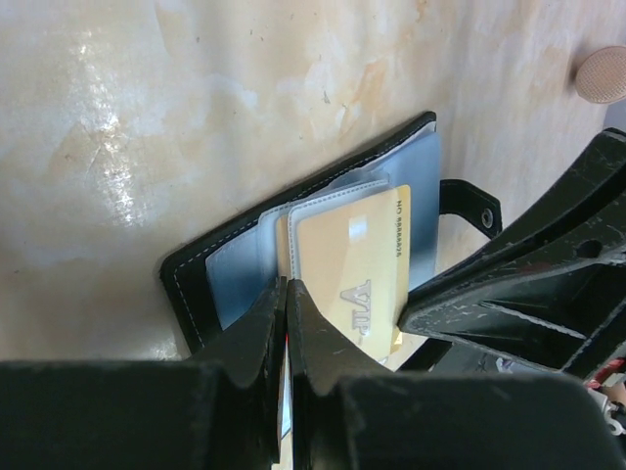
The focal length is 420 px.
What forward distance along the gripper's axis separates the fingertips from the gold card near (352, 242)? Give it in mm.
20 millimeters
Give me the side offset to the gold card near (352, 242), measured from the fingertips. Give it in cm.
right: 2.6 centimeters
